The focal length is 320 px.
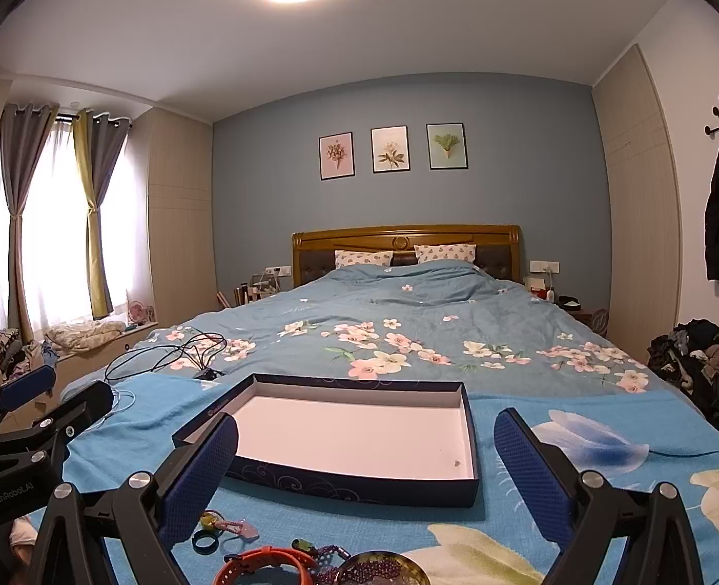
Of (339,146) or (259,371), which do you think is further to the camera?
(339,146)

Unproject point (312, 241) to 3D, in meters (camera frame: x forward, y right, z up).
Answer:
(2.539, -0.379, 0.416)

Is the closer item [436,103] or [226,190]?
[436,103]

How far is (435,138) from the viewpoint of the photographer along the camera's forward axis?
222.0 centimetres

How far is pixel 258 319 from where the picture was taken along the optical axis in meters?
1.273

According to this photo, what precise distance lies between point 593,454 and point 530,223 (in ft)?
7.503

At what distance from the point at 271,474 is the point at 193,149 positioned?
10.377 ft

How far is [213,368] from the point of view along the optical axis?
0.811 metres

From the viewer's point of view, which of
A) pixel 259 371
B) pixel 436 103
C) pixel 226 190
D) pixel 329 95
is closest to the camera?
pixel 259 371

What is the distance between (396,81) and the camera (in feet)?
7.285

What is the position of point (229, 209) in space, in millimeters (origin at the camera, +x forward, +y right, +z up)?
(2803, -1252, 825)

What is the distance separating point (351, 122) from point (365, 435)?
2.604 metres

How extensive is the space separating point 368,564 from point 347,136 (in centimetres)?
270.5

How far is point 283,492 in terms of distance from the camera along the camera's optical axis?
22.9 centimetres

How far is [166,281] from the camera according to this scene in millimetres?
2301

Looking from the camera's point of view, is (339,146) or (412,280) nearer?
(412,280)

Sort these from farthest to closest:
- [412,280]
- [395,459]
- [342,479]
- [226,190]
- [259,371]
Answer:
[226,190], [412,280], [259,371], [395,459], [342,479]

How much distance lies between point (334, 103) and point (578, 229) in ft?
7.370

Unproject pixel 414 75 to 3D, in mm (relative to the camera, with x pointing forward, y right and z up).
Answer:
(2171, 445, 1851)

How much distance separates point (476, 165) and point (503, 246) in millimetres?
661

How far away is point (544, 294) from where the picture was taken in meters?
2.050

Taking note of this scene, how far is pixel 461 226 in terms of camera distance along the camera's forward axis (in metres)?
2.218

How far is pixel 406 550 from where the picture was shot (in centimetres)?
16.2
